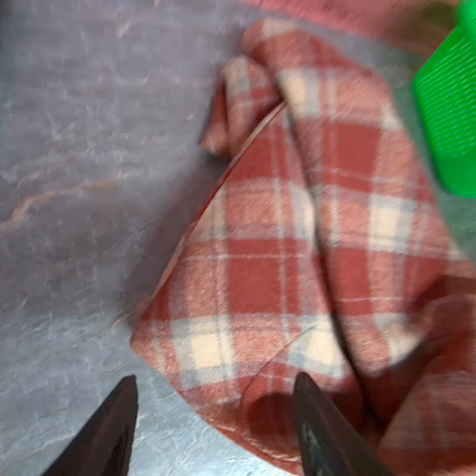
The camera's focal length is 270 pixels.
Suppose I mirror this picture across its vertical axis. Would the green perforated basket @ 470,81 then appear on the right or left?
left

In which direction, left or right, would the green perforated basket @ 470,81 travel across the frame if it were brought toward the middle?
left

